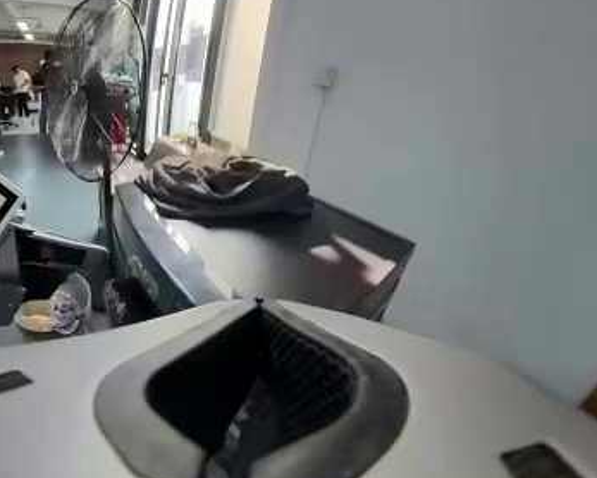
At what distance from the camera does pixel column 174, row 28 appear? roughly 189.6 centimetres
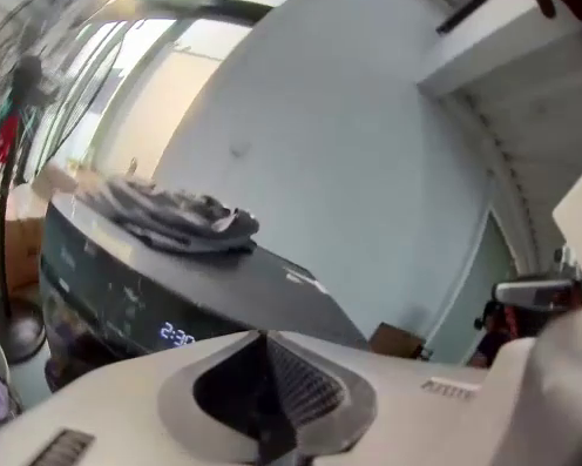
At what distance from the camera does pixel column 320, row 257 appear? roughly 98.1 centimetres
